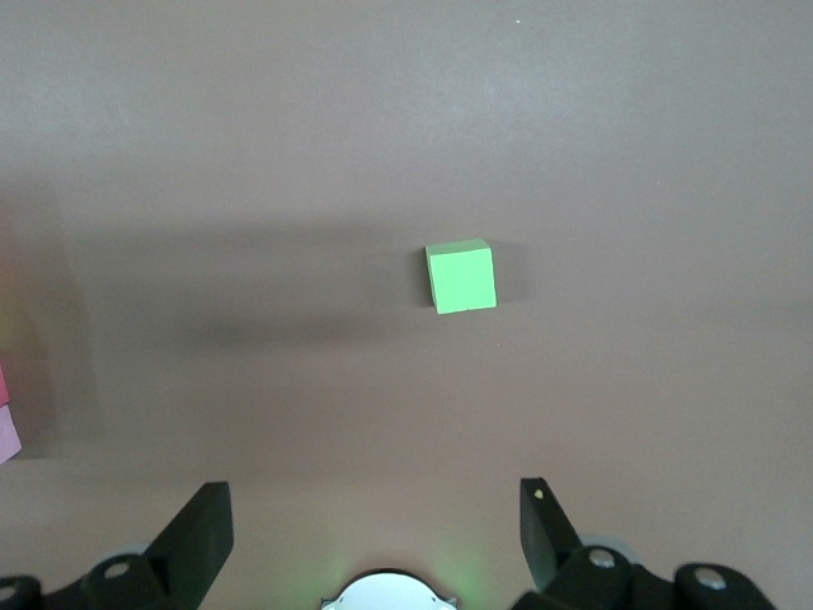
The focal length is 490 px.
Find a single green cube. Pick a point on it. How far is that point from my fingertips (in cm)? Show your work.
Where the fingertips would meet: pixel (377, 486), depth ≈ 16.4 cm
Single green cube: pixel (460, 276), depth ≈ 47.8 cm
Ahead = object depth − fingertip depth = 47.8 − 16.4 = 31.4 cm
Right of the fingertips ≈ 6.0 cm
Down from the fingertips ≈ -8.9 cm
Straight-line distance = √(ahead² + right² + down²) = √(31.4² + 6.0² + (-8.9)²) = 33.2 cm
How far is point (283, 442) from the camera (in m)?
0.600
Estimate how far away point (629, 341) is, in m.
0.558
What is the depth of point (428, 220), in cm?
51.8
